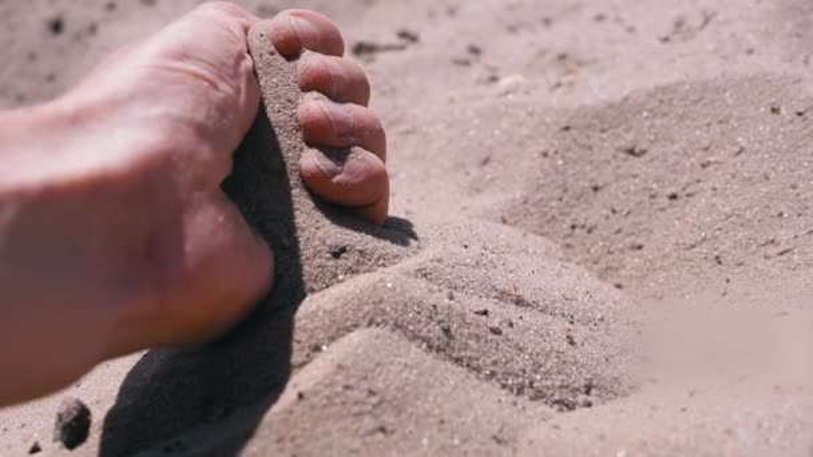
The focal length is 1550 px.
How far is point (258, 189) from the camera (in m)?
0.585
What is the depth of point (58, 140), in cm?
53.5
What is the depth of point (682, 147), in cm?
72.2
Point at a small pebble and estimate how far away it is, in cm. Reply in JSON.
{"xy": [72, 422], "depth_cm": 55.6}
